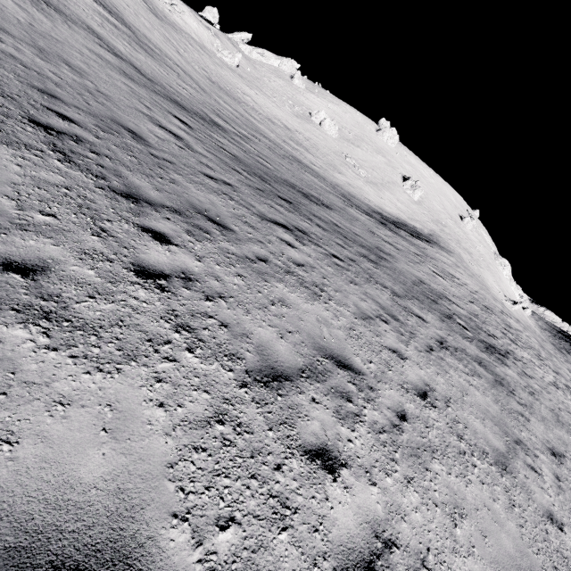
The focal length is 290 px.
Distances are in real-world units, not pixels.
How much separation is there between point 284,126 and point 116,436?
169ft

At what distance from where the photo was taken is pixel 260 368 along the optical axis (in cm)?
387

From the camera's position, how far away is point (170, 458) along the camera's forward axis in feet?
8.18

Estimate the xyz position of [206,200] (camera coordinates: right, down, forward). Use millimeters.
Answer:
(-1993, -2151, 7207)

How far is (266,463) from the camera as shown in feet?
9.73

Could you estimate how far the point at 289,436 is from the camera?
133 inches

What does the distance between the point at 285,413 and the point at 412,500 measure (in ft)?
6.92

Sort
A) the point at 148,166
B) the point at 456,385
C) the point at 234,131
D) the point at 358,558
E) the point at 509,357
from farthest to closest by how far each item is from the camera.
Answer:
the point at 234,131 > the point at 509,357 > the point at 456,385 > the point at 148,166 > the point at 358,558

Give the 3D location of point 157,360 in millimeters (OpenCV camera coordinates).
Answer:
(-1379, 812, 3076)

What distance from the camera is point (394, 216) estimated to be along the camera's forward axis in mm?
48531

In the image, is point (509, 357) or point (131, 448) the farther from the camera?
point (509, 357)

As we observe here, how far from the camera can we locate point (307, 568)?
8.23 ft

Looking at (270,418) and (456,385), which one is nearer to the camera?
(270,418)

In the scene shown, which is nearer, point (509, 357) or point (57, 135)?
point (57, 135)

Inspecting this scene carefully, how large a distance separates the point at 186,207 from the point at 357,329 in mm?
4688

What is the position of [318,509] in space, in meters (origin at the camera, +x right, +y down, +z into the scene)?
(0.35, 2.32, 2.95)

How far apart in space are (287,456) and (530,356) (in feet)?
72.9

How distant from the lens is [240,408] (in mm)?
3254

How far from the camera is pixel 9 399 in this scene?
2133 millimetres

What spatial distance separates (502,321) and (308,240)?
2094 cm

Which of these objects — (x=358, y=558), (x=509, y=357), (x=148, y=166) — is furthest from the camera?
(x=509, y=357)

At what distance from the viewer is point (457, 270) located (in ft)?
102

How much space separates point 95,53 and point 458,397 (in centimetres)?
1860
